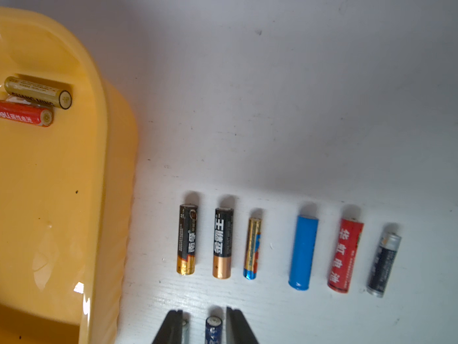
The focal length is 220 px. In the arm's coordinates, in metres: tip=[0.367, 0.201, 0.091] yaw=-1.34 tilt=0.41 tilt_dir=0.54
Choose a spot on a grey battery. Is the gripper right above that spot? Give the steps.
Grey battery: pixel (389, 240)
Going straight down, the gripper lands at: (213, 263)
Offset right in the image ≈ 0.119 m
Offset up in the image ≈ 0.019 m
Image right, in the arm's axes = (cos(yaw), sin(yaw)) = (cos(-1.34), sin(-1.34)) = (0.229, -0.973)
Image up, in the arm's axes = (-sin(yaw), cos(yaw)) = (0.973, 0.229)
Move = offset right · image right + offset up · image up = 0.119 · (0.229, -0.973) + 0.019 · (0.973, 0.229) = (0.046, -0.111) m
Target = tip + move = (0.367, 0.201) + (0.046, -0.111) = (0.413, 0.090) m
Length of the move = √(0.046² + (-0.111)²) = 0.120 m
Lined up (within 0.02 m)? 0.120 ≥ 0.02, so no
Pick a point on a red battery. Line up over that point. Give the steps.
Red battery: pixel (350, 230)
Going straight down, the gripper lands at: (213, 263)
Offset right in the image ≈ 0.091 m
Offset up in the image ≈ 0.026 m
Image right, in the arm's axes = (cos(yaw), sin(yaw)) = (cos(-1.34), sin(-1.34)) = (0.229, -0.973)
Image up, in the arm's axes = (-sin(yaw), cos(yaw)) = (0.973, 0.229)
Move = offset right · image right + offset up · image up = 0.091 · (0.229, -0.973) + 0.026 · (0.973, 0.229) = (0.046, -0.083) m
Target = tip + move = (0.367, 0.201) + (0.046, -0.083) = (0.413, 0.118) m
Length of the move = √(0.046² + (-0.083)²) = 0.095 m
Lined up before moving (within 0.02 m)? 0.095 ≥ 0.02, so no
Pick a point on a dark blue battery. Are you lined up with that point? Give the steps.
Dark blue battery: pixel (307, 223)
Going straight down, the gripper lands at: (213, 263)
Offset right in the image ≈ 0.063 m
Offset up in the image ≈ 0.029 m
Image right, in the arm's axes = (cos(yaw), sin(yaw)) = (cos(-1.34), sin(-1.34)) = (0.229, -0.973)
Image up, in the arm's axes = (-sin(yaw), cos(yaw)) = (0.973, 0.229)
Move = offset right · image right + offset up · image up = 0.063 · (0.229, -0.973) + 0.029 · (0.973, 0.229) = (0.043, -0.055) m
Target = tip + move = (0.367, 0.201) + (0.043, -0.055) = (0.410, 0.146) m
Length of the move = √(0.043² + (-0.055)²) = 0.070 m
Lined up (within 0.02 m)? 0.070 ≥ 0.02, so no
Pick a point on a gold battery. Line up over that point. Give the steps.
Gold battery: pixel (44, 95)
Going straight down, the gripper lands at: (213, 263)
Offset right in the image ≈ -0.125 m
Offset up in the image ≈ 0.115 m
Image right, in the arm's axes = (cos(yaw), sin(yaw)) = (cos(-1.34), sin(-1.34)) = (0.229, -0.973)
Image up, in the arm's axes = (-sin(yaw), cos(yaw)) = (0.973, 0.229)
Move = offset right · image right + offset up · image up = -0.125 · (0.229, -0.973) + 0.115 · (0.973, 0.229) = (0.083, 0.148) m
Target = tip + move = (0.367, 0.201) + (0.083, 0.148) = (0.450, 0.349) m
Length of the move = √(0.083² + 0.148²) = 0.170 m
Lined up before moving (within 0.02 m)? 0.170 ≥ 0.02, so no
